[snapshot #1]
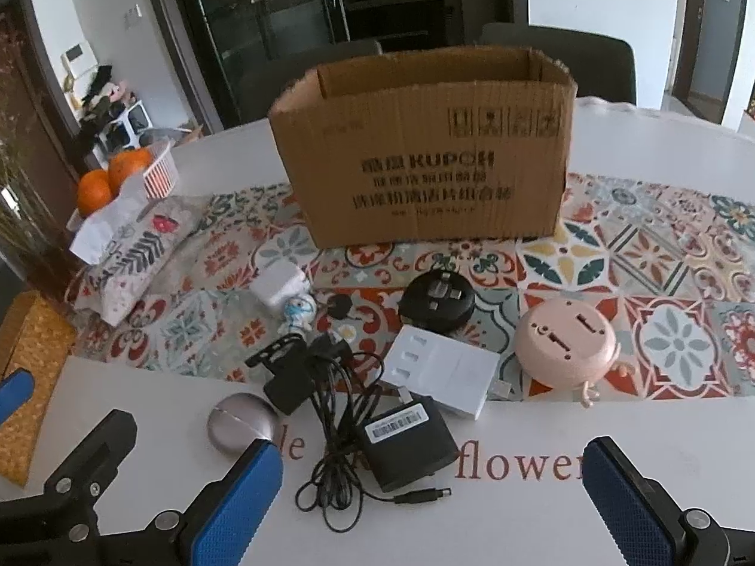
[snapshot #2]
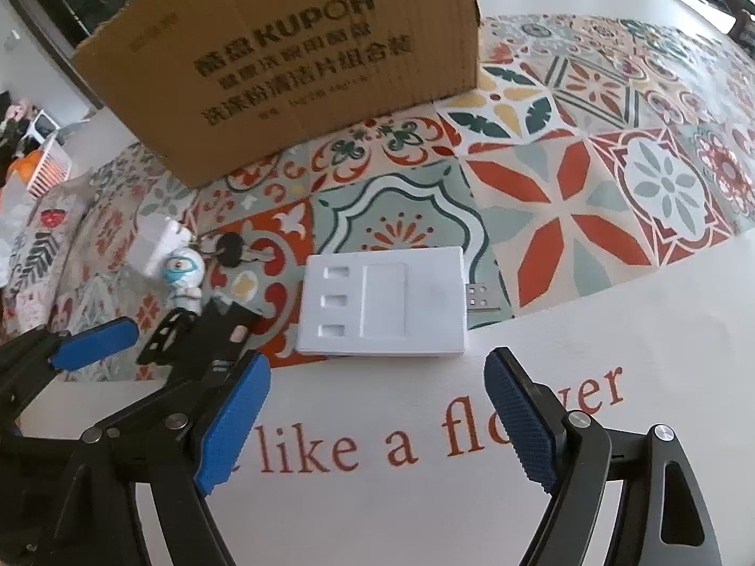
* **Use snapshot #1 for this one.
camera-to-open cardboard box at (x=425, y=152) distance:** 0.25 m
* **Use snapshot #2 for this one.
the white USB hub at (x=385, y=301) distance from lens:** 0.14 m
